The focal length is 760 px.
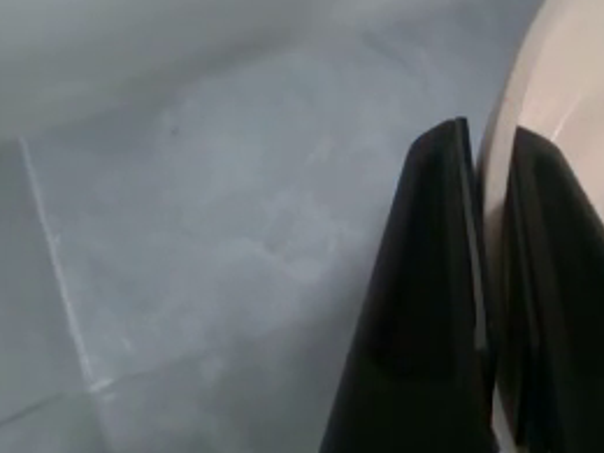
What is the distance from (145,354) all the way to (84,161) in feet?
0.591

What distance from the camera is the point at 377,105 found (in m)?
0.679

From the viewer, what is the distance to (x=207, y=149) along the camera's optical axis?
70.0 centimetres

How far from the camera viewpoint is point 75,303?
72.0 centimetres

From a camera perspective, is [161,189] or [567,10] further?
[161,189]

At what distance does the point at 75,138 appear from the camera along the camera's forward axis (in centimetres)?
71.6

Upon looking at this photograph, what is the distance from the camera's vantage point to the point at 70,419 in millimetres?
695

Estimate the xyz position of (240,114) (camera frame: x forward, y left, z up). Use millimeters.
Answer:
(696, 53, 101)

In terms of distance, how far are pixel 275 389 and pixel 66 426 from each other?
0.572 ft

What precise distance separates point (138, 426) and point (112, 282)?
0.426 ft

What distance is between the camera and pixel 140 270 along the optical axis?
2.333ft

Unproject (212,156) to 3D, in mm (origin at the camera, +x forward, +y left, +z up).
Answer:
(700, 77, 63)

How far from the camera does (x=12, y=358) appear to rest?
2.096ft

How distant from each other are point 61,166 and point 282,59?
218 millimetres

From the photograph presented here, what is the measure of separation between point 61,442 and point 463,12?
1.646 ft

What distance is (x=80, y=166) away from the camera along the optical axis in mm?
715

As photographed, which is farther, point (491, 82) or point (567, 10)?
point (491, 82)

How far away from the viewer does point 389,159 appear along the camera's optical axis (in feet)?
2.234

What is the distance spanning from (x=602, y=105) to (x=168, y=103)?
1.923 feet

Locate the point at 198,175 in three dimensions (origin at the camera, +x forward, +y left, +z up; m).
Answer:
(0.702, 0.089, 0.047)
